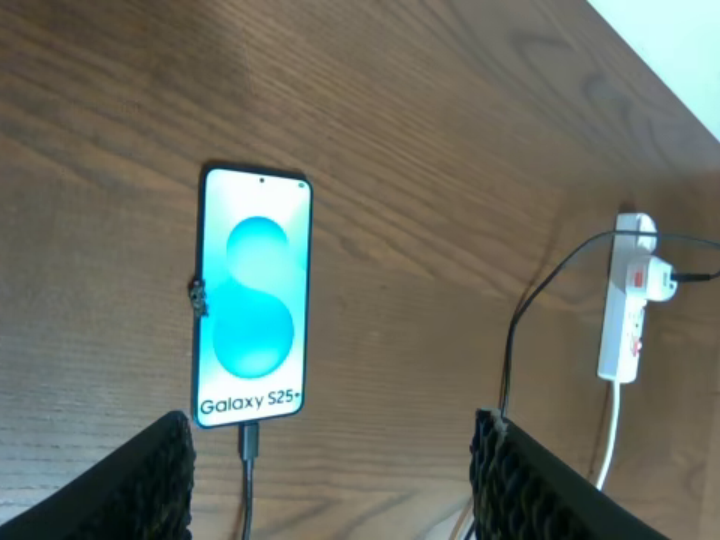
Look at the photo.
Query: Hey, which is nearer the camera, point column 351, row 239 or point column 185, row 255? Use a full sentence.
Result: When point column 351, row 239 and point column 185, row 255 are compared by distance to the camera, the closer is point column 185, row 255.
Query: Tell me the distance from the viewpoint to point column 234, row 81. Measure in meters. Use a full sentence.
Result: From the viewpoint of this photo, point column 234, row 81 is 0.298 m away.
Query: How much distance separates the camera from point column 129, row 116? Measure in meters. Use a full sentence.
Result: The estimated depth of point column 129, row 116 from the camera is 0.261 m.
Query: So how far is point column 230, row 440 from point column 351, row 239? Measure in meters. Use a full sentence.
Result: The actual distance between point column 230, row 440 and point column 351, row 239 is close to 0.160 m.
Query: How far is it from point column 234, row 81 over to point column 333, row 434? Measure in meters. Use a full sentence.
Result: In the real scene, point column 234, row 81 and point column 333, row 434 are separated by 0.250 m, point to point.
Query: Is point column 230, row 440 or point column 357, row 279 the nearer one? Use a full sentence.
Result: The nearer to the camera, of point column 230, row 440 and point column 357, row 279, is point column 230, row 440.
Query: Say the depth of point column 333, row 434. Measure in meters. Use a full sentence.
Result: The range from the camera to point column 333, row 434 is 0.356 m.
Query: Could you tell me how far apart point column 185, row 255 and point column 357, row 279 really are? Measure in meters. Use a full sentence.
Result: Taking depth into account, point column 185, row 255 and point column 357, row 279 are 0.130 m apart.
